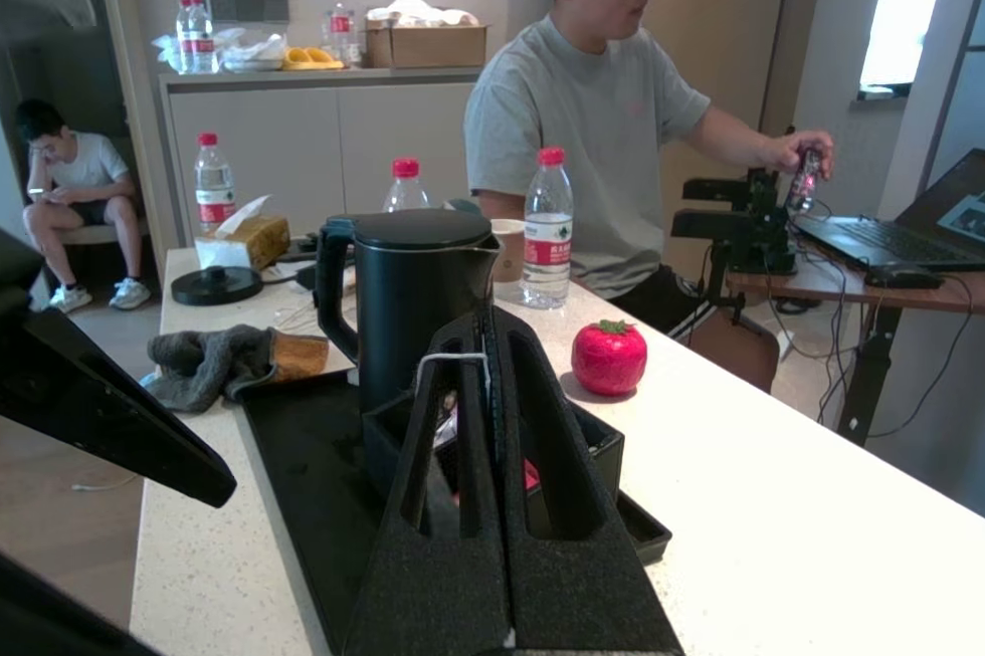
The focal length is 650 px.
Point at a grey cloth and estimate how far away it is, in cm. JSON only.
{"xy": [608, 105], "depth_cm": 132.1}
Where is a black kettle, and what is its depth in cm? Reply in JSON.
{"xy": [424, 248], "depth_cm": 51.9}
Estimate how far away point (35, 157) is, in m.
3.165
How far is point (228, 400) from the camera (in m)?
0.688
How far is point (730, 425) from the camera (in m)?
0.604
